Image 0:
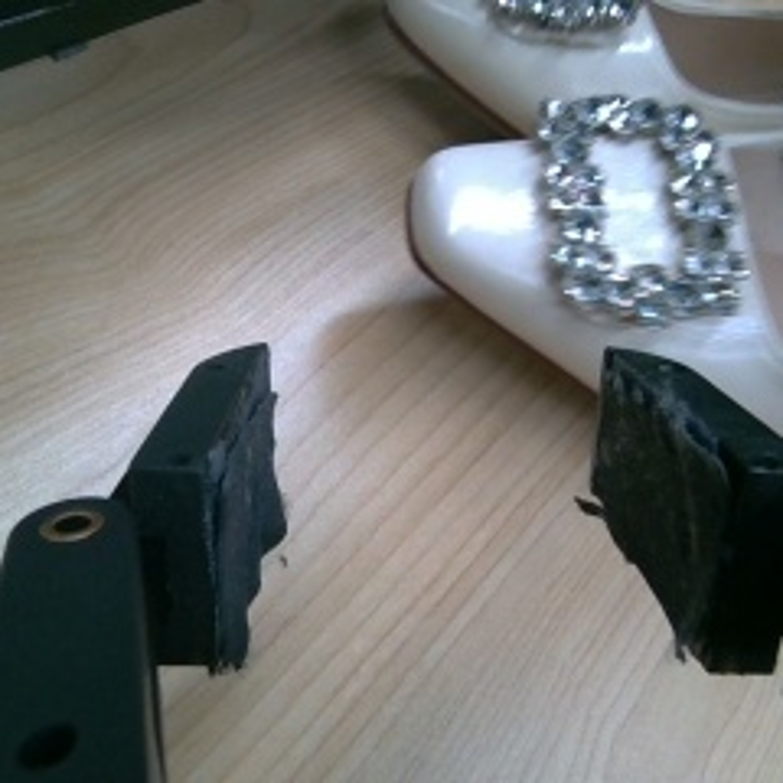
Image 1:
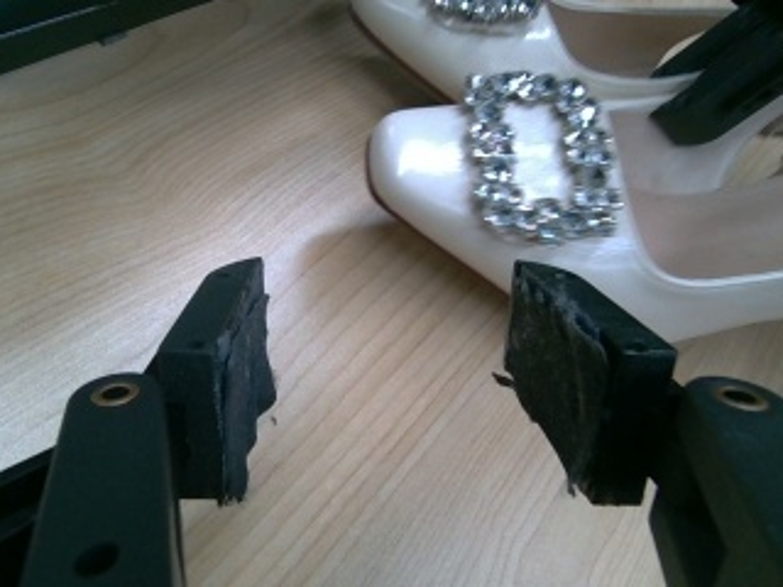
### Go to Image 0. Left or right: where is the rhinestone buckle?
right

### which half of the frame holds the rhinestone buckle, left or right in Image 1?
right

